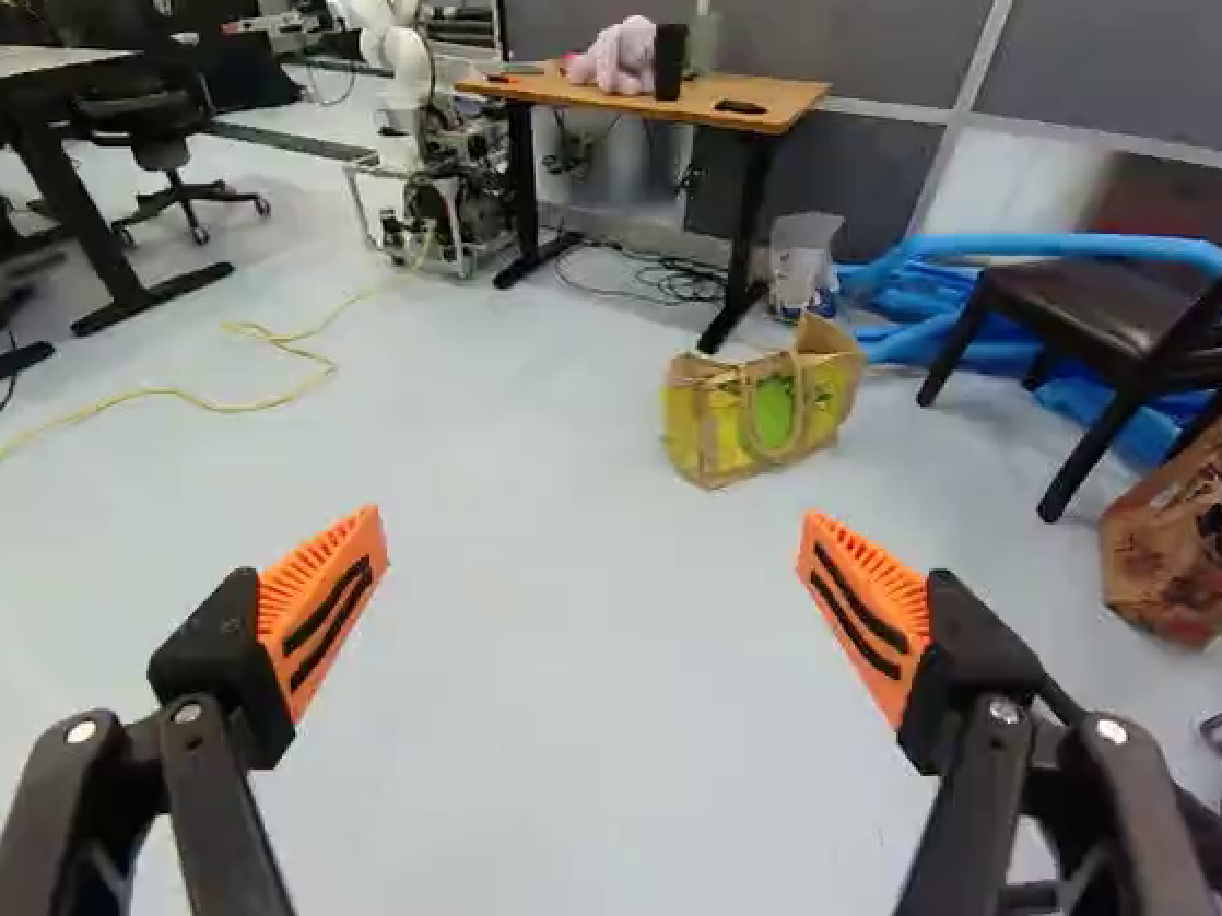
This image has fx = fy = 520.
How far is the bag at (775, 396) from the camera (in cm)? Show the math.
Real size ≈ 49.0 cm
Endpoints: (668, 431), (861, 369)
Size in the image = sqrt((861 - 668)^2 + (431 - 369)^2) = 203 px
Depth = focal length * real size / size in the image = 520 * 49.0 / 203 = 125.5 cm
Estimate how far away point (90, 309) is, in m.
1.987
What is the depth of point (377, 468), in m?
1.375
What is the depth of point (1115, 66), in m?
1.333
